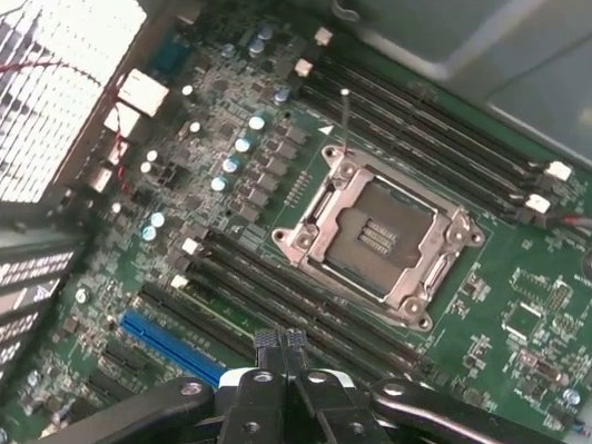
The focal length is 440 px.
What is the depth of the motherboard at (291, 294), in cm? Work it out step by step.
Real size: about 29.5 cm
Opposite edges: (95, 208), (574, 418)
Apparent size = sqrt((574 - 95)^2 + (418 - 208)^2) = 523 px
Distance = focal length * real size / apparent size = 440 * 29.5 / 523 = 24.8 cm
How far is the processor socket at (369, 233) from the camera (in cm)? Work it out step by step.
Real size: about 8.4 cm
Opposite edges: (312, 199), (443, 278)
Apparent size = sqrt((443 - 312)^2 + (278 - 199)^2) = 153 px
Distance = focal length * real size / apparent size = 440 * 8.4 / 153 = 24.2 cm
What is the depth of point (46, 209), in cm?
23.8
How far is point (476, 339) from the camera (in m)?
0.24
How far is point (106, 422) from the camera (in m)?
0.08
